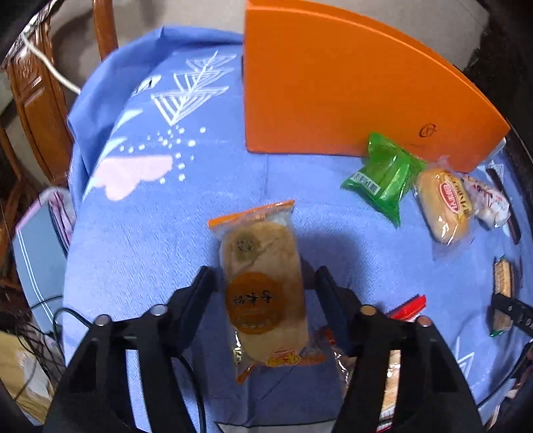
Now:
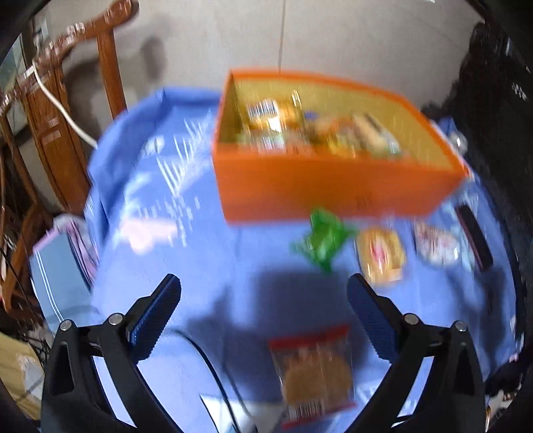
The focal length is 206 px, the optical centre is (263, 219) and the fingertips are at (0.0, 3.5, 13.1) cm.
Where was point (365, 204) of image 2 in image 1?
[427, 137]
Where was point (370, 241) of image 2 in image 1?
[439, 181]
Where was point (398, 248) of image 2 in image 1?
[465, 195]
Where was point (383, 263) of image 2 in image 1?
[457, 210]
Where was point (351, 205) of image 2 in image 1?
[412, 137]
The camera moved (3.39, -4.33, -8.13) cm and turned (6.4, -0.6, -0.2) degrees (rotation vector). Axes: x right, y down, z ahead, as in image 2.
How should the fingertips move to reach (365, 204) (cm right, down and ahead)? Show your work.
Same point in image 1: (427, 137)
Lens distortion: too large to triangulate
Estimated depth ≈ 22.4 cm
Right of the camera ≈ 12.1 cm
Down from the camera ≈ -1.8 cm
Offset = (right, down, depth) - fingertips = (12.1, -1.8, 22.4) - (0.0, 3.5, 13.1) = (12.1, -5.3, 9.3) cm
Between the fingers? no
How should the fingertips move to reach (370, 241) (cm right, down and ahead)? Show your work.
Same point in image 1: (439, 181)
Lens distortion: too large to triangulate
Estimated depth ≈ 21.2 cm
Right of the camera ≈ 12.2 cm
Down from the camera ≈ 2.5 cm
Offset = (right, down, depth) - fingertips = (12.2, 2.5, 21.2) - (0.0, 3.5, 13.1) = (12.2, -1.0, 8.1) cm
Between the fingers? no
